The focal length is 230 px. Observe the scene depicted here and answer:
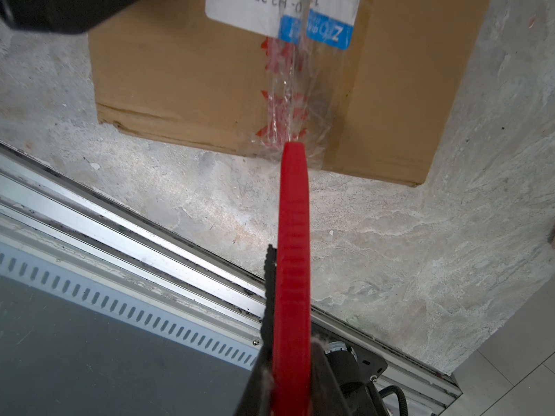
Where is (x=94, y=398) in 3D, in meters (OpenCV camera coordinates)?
(-0.272, 0.265, 0.338)

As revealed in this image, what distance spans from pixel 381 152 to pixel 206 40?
11.6cm

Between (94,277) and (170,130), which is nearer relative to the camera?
(170,130)

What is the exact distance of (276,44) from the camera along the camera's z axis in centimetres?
13.1

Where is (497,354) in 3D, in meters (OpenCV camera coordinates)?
(0.429, 0.266, 0.418)

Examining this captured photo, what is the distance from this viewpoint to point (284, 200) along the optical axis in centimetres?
6.9

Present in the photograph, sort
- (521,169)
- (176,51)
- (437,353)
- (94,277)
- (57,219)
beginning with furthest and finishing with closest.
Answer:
(437,353), (521,169), (94,277), (57,219), (176,51)

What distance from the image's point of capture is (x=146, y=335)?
0.316m

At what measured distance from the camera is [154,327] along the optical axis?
1.032ft

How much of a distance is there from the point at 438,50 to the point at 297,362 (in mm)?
171

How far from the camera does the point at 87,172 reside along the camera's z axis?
0.845ft

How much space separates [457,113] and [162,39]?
0.312 metres

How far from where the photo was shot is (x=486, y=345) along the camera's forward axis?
434mm

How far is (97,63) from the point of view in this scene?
0.127 m

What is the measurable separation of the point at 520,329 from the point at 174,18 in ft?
2.160

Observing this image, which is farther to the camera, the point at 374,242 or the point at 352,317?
the point at 352,317

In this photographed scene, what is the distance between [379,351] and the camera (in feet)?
1.015

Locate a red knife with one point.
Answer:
(291, 252)
